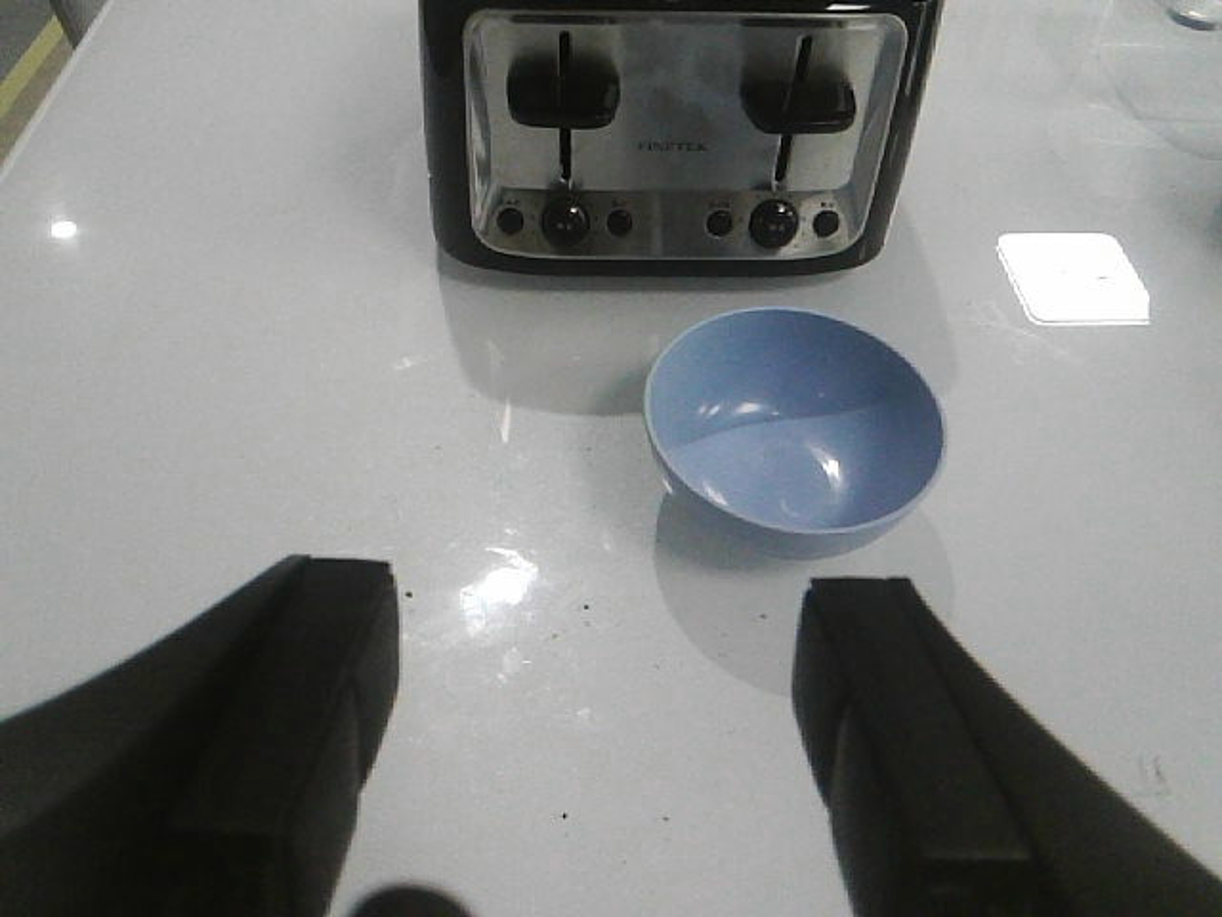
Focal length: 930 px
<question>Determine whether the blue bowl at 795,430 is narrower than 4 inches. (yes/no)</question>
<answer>No</answer>
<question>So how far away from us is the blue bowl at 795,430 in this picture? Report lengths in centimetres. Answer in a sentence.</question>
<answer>The blue bowl at 795,430 has a depth from the camera of 47 centimetres.</answer>
